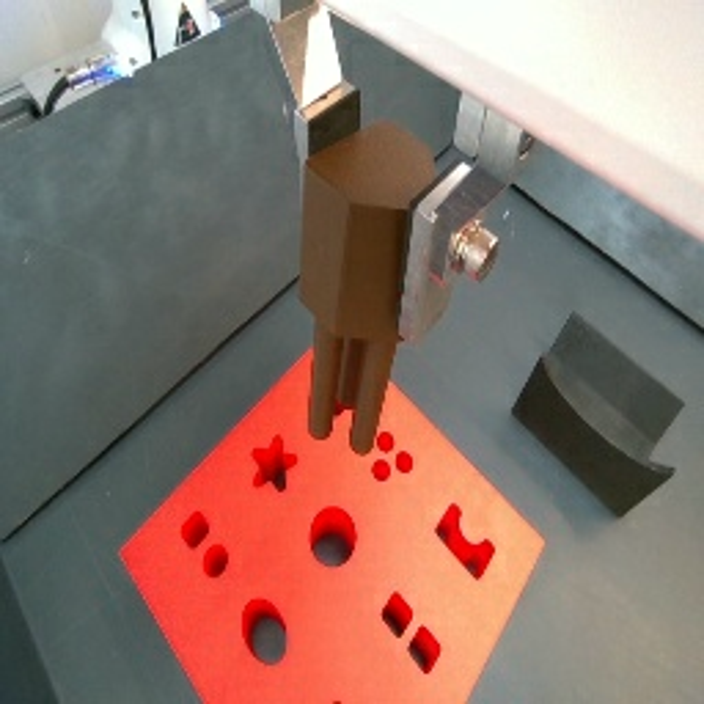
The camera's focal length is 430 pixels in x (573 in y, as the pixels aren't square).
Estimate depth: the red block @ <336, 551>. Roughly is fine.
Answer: around 36 centimetres
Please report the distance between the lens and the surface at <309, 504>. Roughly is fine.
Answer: around 33 centimetres
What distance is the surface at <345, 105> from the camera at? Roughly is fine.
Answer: around 14 centimetres
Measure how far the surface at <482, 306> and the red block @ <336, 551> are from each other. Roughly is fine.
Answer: around 27 centimetres
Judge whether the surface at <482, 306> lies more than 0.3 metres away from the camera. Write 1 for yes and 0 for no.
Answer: 1
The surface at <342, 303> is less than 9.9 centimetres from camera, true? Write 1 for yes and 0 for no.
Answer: 0
